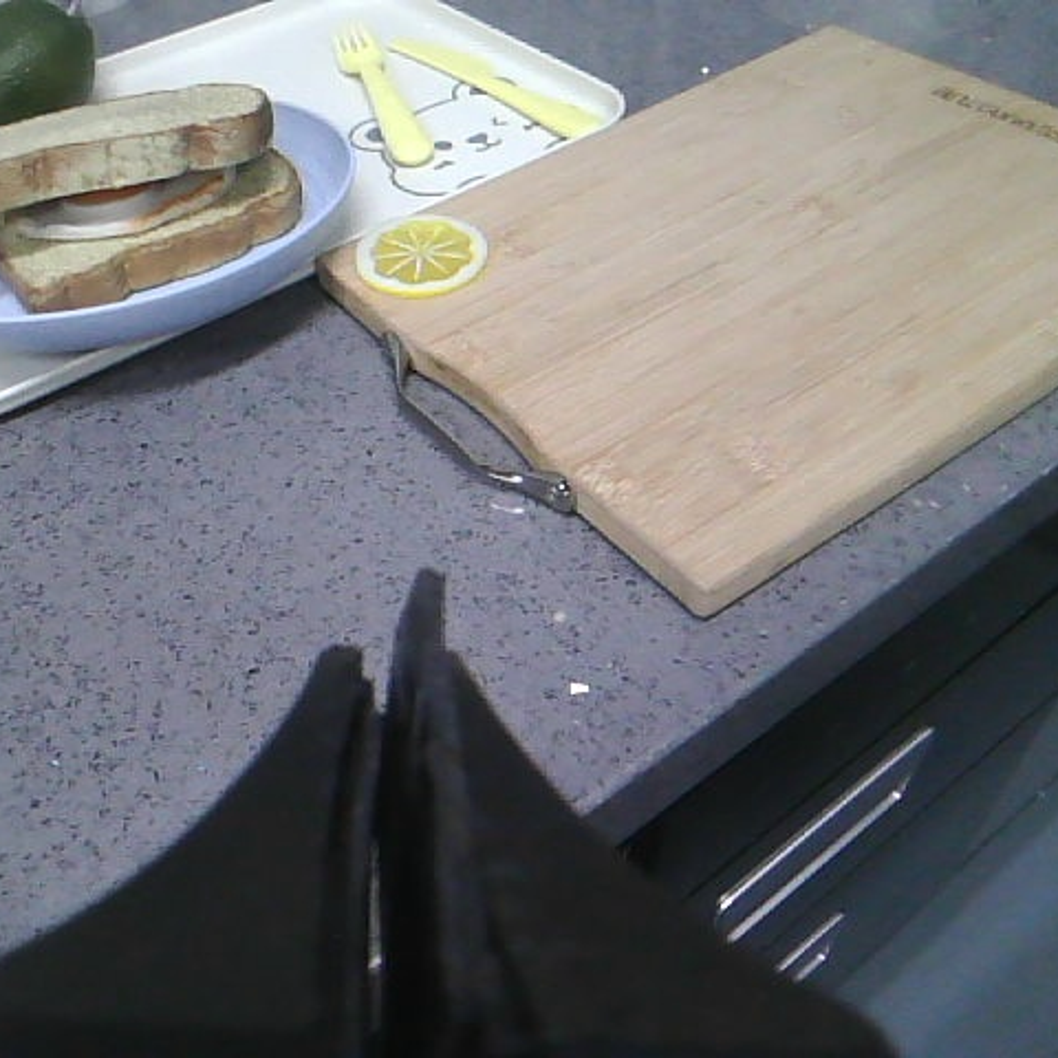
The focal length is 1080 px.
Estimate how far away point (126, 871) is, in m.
0.301
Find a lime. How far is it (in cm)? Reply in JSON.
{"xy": [20, 56], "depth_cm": 56.4}
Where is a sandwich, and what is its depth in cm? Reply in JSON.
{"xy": [124, 199], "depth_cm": 45.1}
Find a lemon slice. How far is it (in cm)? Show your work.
Location: (426, 252)
Edges: (355, 258), (486, 258)
Span in the image = 486 - 355 = 131 px
Physical span ≈ 5.6 cm
Distance from the camera = focal length * physical span / span in the image = 1080 * 5.6 / 131 = 46.2 cm
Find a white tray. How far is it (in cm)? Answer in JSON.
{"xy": [212, 42], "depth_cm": 67.3}
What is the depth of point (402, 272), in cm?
45.4
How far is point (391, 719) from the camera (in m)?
0.120
